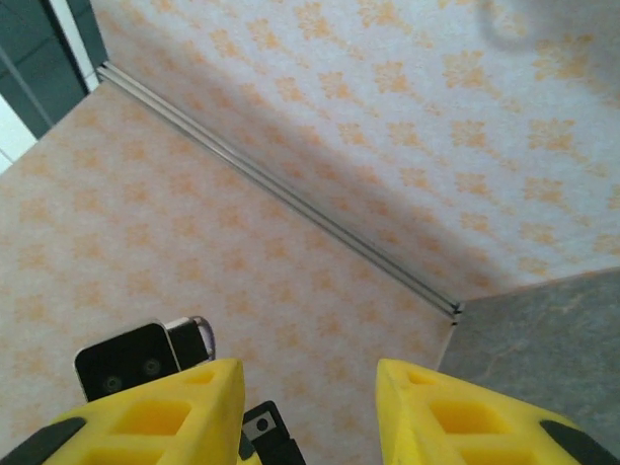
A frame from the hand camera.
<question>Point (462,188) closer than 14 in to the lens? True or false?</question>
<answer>false</answer>
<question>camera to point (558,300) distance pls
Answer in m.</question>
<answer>0.604 m</answer>
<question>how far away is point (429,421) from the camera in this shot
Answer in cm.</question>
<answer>6.4 cm</answer>
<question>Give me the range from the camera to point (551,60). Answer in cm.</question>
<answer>38.0 cm</answer>
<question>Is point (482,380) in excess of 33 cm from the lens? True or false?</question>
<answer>true</answer>
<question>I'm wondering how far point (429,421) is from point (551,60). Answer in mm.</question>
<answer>431 mm</answer>
